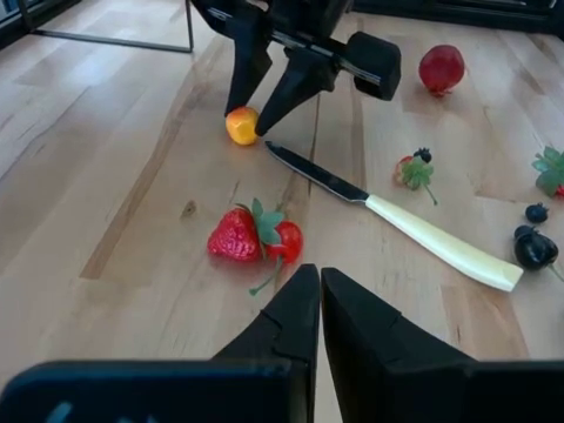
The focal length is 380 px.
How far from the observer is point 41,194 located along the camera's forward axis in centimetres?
27.1

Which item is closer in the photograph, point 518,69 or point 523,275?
point 523,275

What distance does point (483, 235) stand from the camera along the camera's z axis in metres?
0.27

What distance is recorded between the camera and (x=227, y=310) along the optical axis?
0.21m

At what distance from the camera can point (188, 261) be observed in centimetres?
23.8

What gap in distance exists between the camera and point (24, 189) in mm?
272

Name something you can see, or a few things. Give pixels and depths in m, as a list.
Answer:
- small red ball [289, 243]: 0.232 m

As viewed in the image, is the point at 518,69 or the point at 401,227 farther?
the point at 518,69

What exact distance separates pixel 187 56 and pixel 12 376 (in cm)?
37.0

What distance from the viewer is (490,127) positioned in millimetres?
379

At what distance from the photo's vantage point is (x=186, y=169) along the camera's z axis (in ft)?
0.99

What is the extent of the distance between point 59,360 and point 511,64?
0.58 m

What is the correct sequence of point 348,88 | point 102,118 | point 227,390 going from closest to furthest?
point 227,390 < point 102,118 < point 348,88

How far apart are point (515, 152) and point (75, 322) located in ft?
1.24

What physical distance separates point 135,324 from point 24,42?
16.27 inches

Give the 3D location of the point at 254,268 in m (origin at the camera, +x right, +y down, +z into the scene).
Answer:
(-0.017, 0.036, 0.237)

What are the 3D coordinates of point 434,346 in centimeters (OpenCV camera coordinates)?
(2.5, 2.2, 6.2)

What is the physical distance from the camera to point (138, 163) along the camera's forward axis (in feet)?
0.99
